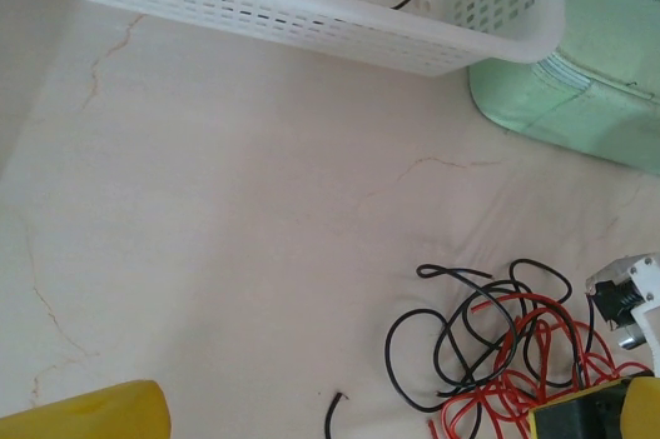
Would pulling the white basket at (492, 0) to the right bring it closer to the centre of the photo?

No

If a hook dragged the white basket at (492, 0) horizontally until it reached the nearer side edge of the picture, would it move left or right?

Right

